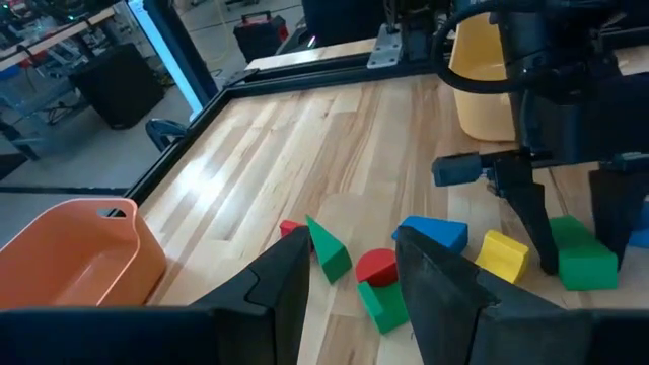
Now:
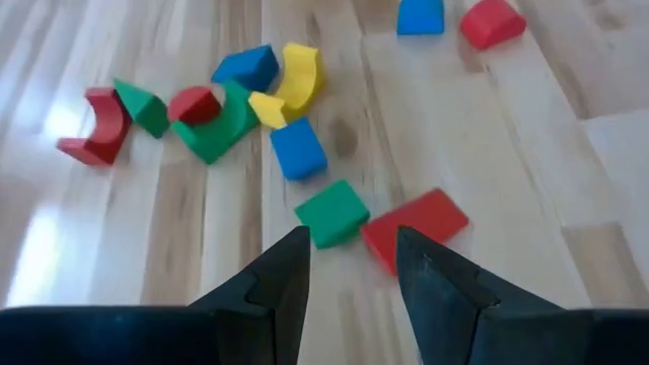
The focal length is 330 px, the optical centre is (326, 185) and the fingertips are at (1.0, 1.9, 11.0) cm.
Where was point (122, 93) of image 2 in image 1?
[313, 235]
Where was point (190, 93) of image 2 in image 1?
[378, 257]
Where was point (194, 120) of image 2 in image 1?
[377, 283]
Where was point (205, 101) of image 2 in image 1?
[393, 269]
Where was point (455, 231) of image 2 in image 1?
out of view
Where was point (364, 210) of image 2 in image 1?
out of view
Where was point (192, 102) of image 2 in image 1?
[379, 268]
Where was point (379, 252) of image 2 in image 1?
out of view
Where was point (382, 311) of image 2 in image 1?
out of view
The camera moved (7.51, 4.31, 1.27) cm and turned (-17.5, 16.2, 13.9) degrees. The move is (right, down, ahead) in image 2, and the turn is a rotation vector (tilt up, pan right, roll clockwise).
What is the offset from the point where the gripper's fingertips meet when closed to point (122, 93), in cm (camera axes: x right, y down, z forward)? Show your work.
Match in image 1: (313, 235)
Lens distortion: small
With the camera's turn undone = (313, 235) rotated by (17.5, -16.2, -13.9) degrees = (217, 147)
Shift in x = 217 - 122 = 95 px
Pixels from centre = 217 - 326 = -109 px
Depth = (focal length · move right - pixels from centre · move ahead) / shift = (330 · 7.51 - (-109) · 1.27) / 95 = (2478.3 - (-138.43)) / 95 = 2616.73 / 95 = 27.5 cm
Right of the camera ≈ -17.2 cm
Down from the camera ≈ -7.8 cm
From the fingertips = (right, down, depth) - fingertips = (-17.2, -7.8, 27.5) - (1.0, 1.9, 11.0) = (-18.2, -9.7, 16.5) cm
Would the fingertips close on that exact spot? no
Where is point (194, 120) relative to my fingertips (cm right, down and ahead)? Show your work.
Match in image 1: (377, 283)
Lens distortion: small
With the camera's turn undone = (377, 283) rotated by (17.5, -16.2, -13.9) degrees = (292, 176)
Shift in x = 292 - 194 = 98 px
Pixels from centre = 292 - 326 = -34 px
Depth = (focal length · move right - pixels from centre · move ahead) / shift = (330 · 7.51 - (-34) · 1.27) / 98 = (2478.3 - (-43.18)) / 98 = 2521.48 / 98 = 25.7 cm
Right of the camera = (x - centre x) · depth / focal length = (194 - 326) · 25.7 / 330 = -10.3 cm
Down from the camera = (y - centre y) · depth / focal length = (120 - 185) · 25.7 / 330 = -5.1 cm
From the fingertips = (right, down, depth) - fingertips = (-10.3, -5.1, 25.7) - (1.0, 1.9, 11.0) = (-11.3, -7.0, 14.7) cm
Would the fingertips close on that exact spot? no
